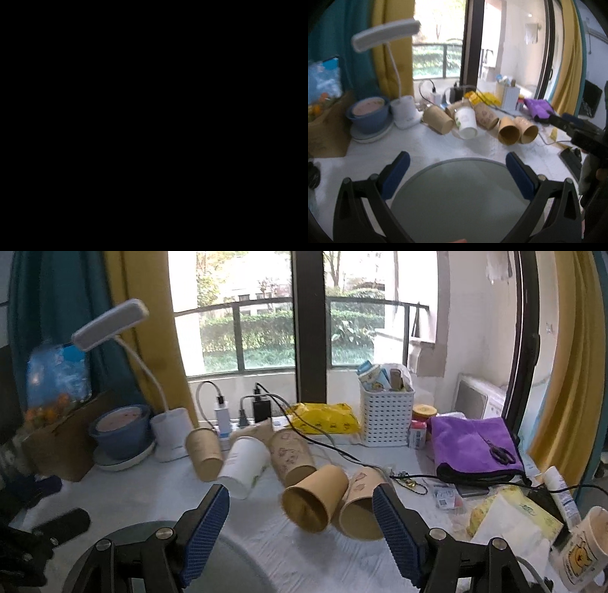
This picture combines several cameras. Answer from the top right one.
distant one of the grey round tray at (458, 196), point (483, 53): point (483, 53)
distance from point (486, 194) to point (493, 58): 2331 mm
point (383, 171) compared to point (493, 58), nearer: point (383, 171)
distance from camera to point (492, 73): 2072 mm
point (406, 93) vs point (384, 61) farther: point (406, 93)
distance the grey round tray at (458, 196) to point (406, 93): 369 mm
